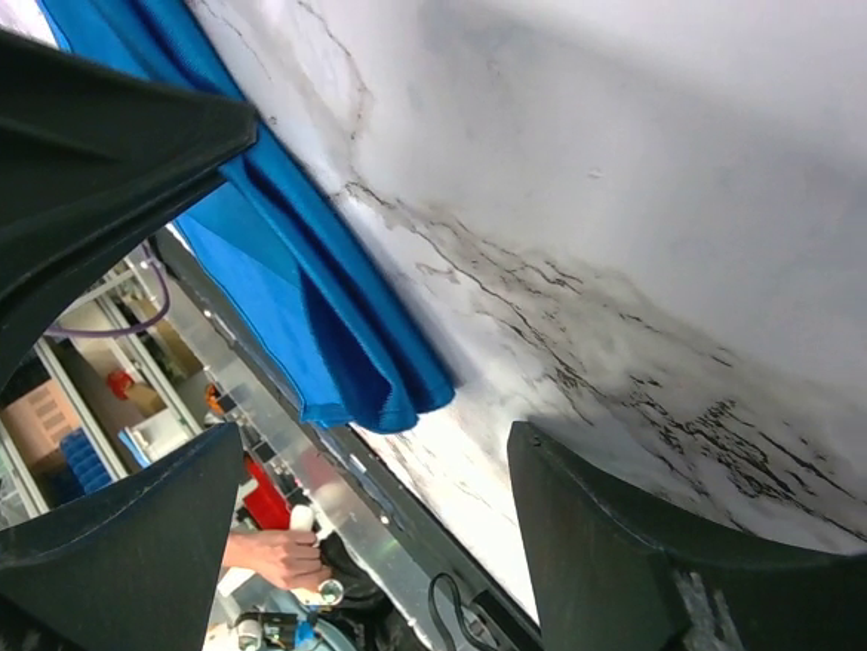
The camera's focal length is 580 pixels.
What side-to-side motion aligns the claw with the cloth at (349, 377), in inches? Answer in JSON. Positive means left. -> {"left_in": 0.3}
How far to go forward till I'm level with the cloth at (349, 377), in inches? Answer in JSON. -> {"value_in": 1.0}
